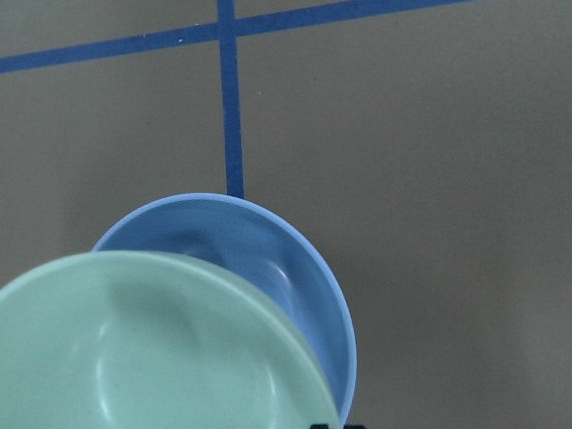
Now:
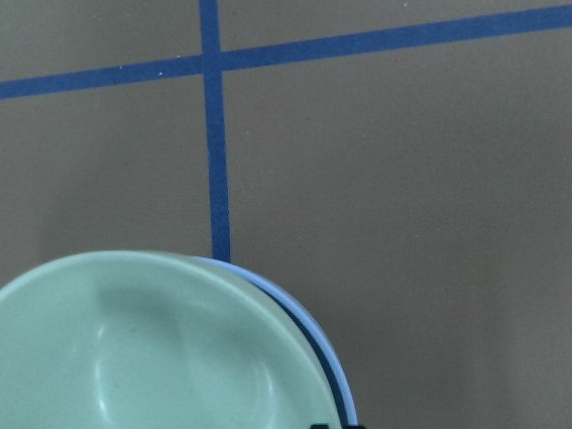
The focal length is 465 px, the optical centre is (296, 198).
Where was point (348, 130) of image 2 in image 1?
[352, 89]
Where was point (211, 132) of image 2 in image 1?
[226, 93]
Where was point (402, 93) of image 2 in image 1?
[401, 53]
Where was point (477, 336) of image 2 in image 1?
[470, 277]
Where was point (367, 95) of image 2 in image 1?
[369, 55]
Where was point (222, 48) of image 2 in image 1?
[236, 16]
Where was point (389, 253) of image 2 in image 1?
[389, 201]
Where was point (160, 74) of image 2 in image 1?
[180, 41]
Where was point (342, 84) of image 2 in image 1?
[346, 46]
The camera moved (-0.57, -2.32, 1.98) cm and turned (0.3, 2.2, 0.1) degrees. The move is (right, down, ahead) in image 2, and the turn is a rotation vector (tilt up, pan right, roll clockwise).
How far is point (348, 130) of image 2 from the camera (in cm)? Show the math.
Match in image 1: (352, 89)
Lens distortion: small
With the camera's turn undone = (352, 89) rotated by (-0.3, -2.2, -0.1) degrees = (334, 92)
Shift in y = 92 − 130 = -38 px
Pixels from centre = 92 − 198 = -106 px
Depth = (focal length × move down − pixels from centre × move ahead) ÷ shift = (465 × (-2.32) − (-106) × 1.98) ÷ (-38) = (-1078.8 − (-209.88)) ÷ (-38) = -868.92 ÷ (-38) = 22.9 cm
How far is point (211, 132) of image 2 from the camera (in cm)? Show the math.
Match in image 1: (226, 93)
Lens distortion: small
With the camera's turn undone = (226, 93) rotated by (-0.3, -2.2, -0.1) degrees = (208, 95)
Shift in y = 95 − 132 = -37 px
Pixels from centre = 95 − 198 = -103 px
Depth = (focal length × move down − pixels from centre × move ahead) ÷ shift = (465 × (-2.32) − (-103) × 1.98) ÷ (-37) = (-1078.8 − (-203.94)) ÷ (-37) = -874.86 ÷ (-37) = 23.6 cm
